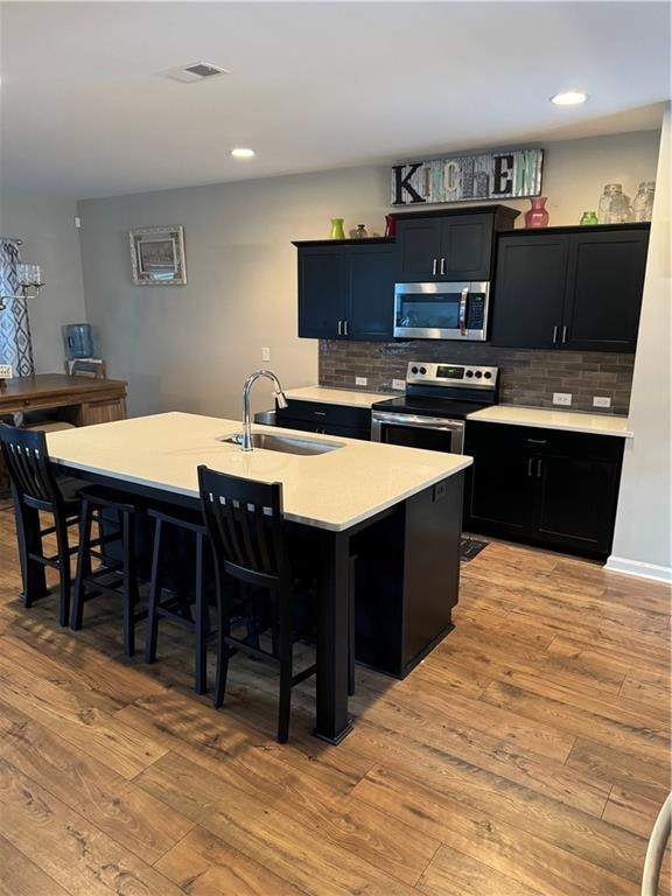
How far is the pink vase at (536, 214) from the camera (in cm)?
397.7
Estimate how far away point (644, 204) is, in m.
3.592
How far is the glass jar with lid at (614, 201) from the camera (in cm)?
369.7
